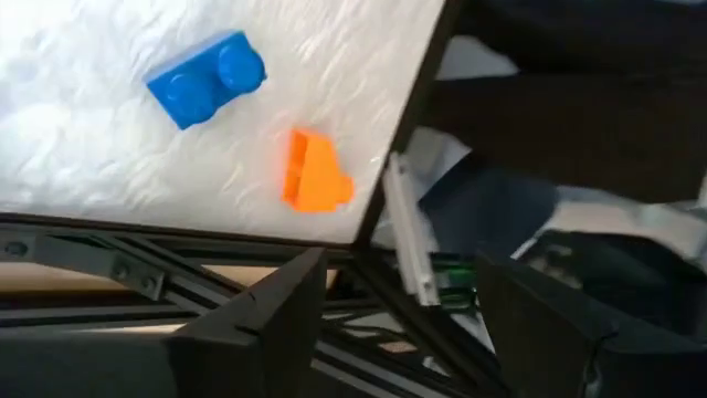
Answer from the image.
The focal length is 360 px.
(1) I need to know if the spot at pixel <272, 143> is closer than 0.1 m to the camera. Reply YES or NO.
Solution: NO
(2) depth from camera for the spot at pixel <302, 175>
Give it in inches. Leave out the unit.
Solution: 11.1
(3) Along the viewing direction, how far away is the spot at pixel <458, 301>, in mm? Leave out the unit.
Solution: 494
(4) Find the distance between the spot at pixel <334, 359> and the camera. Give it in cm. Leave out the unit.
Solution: 21.5
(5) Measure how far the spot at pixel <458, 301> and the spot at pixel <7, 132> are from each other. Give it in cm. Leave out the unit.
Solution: 48.2
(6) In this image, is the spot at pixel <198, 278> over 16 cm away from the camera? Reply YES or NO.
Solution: YES
